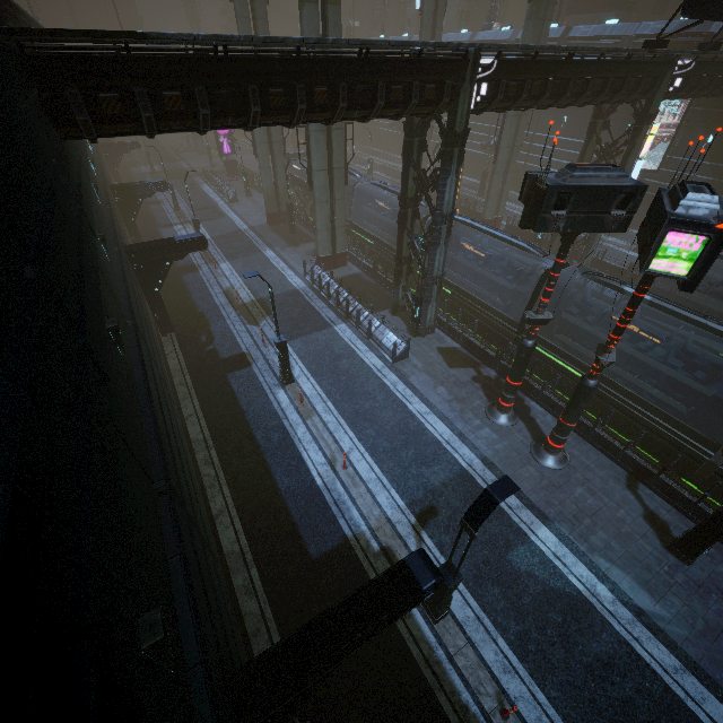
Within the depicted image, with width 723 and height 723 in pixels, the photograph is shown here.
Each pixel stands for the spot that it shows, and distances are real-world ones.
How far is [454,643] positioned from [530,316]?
9.92 metres

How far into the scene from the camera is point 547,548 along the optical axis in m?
11.4

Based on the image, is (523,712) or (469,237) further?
(469,237)

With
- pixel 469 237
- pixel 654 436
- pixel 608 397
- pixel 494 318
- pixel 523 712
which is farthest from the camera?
pixel 469 237

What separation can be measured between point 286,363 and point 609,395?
13518mm

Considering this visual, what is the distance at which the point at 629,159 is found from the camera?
20.6 m

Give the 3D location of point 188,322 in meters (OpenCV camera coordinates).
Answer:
(-9.99, -2.25, 20.83)

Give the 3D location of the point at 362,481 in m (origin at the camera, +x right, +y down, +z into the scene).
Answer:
(0.02, 4.36, 13.11)

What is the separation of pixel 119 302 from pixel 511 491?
11.1 meters

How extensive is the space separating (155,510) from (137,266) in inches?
601

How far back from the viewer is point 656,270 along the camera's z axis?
8047mm

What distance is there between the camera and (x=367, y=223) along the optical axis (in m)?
26.4

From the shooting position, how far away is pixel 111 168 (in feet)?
124

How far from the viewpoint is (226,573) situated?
35.2 ft

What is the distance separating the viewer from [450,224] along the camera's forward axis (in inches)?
646

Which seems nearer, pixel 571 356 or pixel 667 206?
pixel 667 206

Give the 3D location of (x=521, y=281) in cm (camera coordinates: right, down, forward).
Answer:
(813, -405, 1839)

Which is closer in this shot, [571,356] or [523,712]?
[523,712]

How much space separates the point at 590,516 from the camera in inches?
478

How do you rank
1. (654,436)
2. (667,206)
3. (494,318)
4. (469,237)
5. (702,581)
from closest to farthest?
(667,206), (702,581), (654,436), (494,318), (469,237)

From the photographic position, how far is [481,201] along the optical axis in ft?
128

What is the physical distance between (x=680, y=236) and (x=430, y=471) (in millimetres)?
9804

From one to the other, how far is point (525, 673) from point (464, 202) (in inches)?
1541
